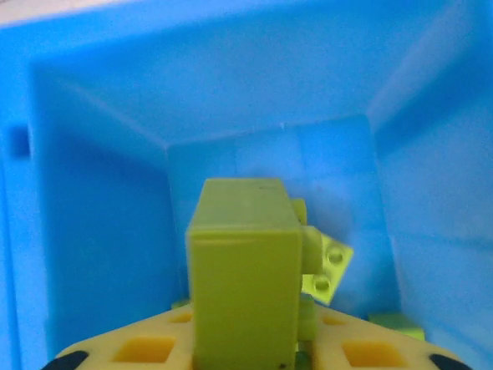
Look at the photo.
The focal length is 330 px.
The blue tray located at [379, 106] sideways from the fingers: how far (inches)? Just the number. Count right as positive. 2.5
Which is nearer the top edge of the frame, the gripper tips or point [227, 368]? the gripper tips
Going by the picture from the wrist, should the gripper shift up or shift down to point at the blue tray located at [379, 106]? up
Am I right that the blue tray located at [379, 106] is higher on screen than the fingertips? yes
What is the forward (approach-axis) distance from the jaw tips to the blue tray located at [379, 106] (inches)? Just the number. 4.2
